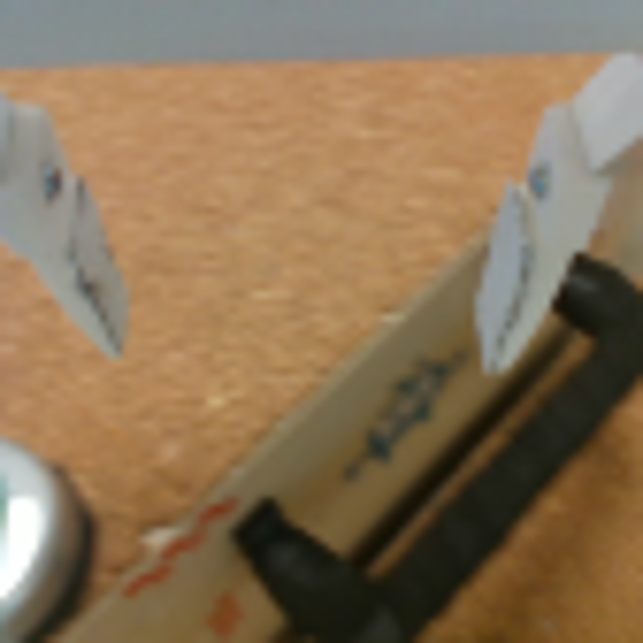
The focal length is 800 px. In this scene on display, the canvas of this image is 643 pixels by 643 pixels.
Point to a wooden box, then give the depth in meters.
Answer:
(310, 363), 0.299 meters

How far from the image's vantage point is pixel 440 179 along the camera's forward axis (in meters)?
0.339

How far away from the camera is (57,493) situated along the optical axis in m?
0.248

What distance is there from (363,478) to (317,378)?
0.131 meters

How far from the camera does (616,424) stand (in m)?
0.498

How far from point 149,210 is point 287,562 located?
0.158 metres

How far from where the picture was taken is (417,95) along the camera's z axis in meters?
0.366

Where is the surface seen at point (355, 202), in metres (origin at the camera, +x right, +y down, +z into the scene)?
(0.011, -0.050, 0.337)

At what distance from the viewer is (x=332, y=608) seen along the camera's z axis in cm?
31.1

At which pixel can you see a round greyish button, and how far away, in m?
[19, 539], 0.236 m

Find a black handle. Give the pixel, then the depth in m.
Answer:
(486, 501), 0.330 m

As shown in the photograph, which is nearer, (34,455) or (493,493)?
(34,455)

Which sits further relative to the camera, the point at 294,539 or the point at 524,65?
the point at 524,65

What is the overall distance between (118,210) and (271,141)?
0.241ft

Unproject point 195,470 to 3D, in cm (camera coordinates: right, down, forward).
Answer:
(-4.7, 5.2, 28.0)

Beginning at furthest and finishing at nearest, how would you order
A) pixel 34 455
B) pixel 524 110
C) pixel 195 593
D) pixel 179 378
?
pixel 524 110 → pixel 195 593 → pixel 179 378 → pixel 34 455

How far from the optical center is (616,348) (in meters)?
0.359

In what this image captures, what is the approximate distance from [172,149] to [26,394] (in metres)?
0.128

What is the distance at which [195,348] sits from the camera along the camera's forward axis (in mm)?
306

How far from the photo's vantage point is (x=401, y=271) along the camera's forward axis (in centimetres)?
31.7
